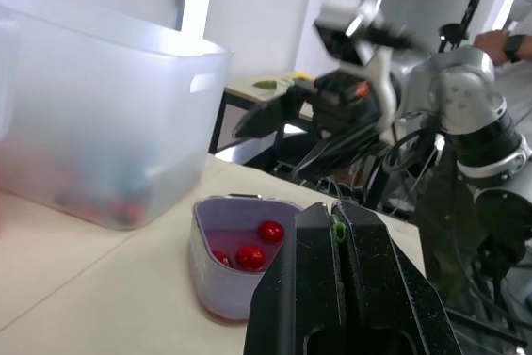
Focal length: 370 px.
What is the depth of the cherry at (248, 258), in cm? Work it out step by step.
Real size ≈ 3.1 cm
Endpoints: (236, 258), (265, 258)
Size in pixels = 265 - 236 = 29 px
Depth = focal length * real size / size in pixels = 370 * 3.1 / 29 = 39.6 cm
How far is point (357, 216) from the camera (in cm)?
8.1
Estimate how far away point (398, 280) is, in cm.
6.5
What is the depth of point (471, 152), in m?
0.344
